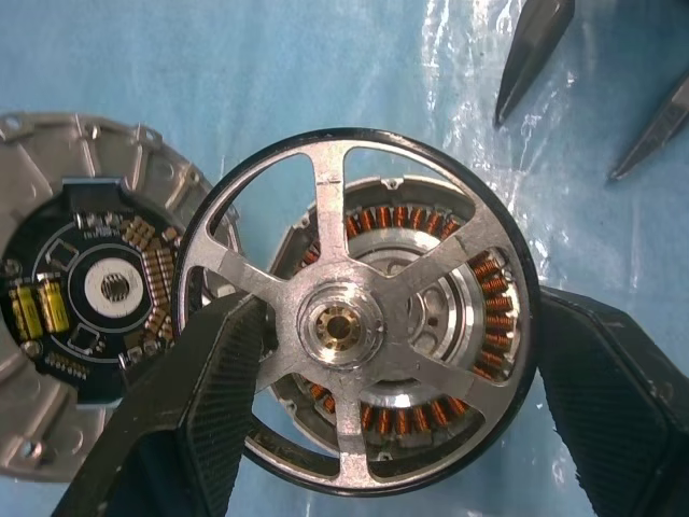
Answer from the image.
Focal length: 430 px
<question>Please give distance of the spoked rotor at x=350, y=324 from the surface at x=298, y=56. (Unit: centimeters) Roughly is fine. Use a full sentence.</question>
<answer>In the real scene, the spoked rotor at x=350, y=324 and the surface at x=298, y=56 are separated by 17 cm, point to point.</answer>
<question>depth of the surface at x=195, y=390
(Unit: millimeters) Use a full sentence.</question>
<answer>Along the camera's viewing axis, the surface at x=195, y=390 is 63 mm out.</answer>
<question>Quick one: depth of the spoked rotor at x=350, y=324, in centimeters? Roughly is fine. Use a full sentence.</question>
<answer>Along the camera's viewing axis, the spoked rotor at x=350, y=324 is 9 cm out.</answer>
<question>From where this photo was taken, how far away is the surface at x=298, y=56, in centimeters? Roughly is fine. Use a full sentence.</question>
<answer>The camera is separated from the surface at x=298, y=56 by 21 cm.</answer>
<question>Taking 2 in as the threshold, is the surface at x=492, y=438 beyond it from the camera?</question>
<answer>Yes</answer>
